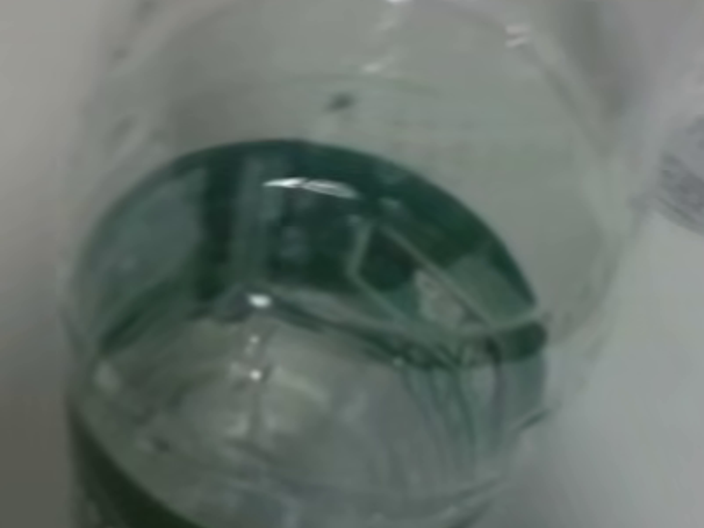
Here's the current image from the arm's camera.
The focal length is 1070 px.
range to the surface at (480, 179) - 25.1 centimeters.
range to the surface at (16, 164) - 22.3 centimeters.
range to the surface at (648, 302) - 24.2 centimeters.
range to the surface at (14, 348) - 19.9 centimeters.
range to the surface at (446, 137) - 25.7 centimeters.
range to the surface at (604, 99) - 27.9 centimeters.
